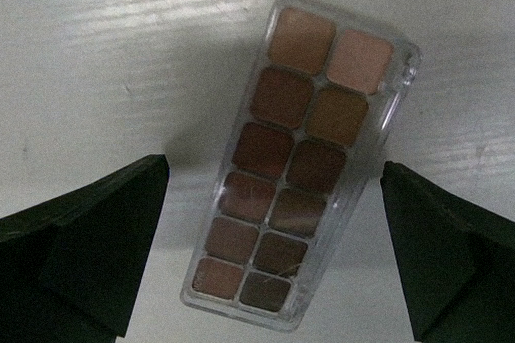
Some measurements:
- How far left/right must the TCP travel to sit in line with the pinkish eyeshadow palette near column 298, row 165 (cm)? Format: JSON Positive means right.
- {"right_cm": 1.0}
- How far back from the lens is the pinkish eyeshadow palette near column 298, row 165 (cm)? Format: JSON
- {"estimate_cm": 15.1}
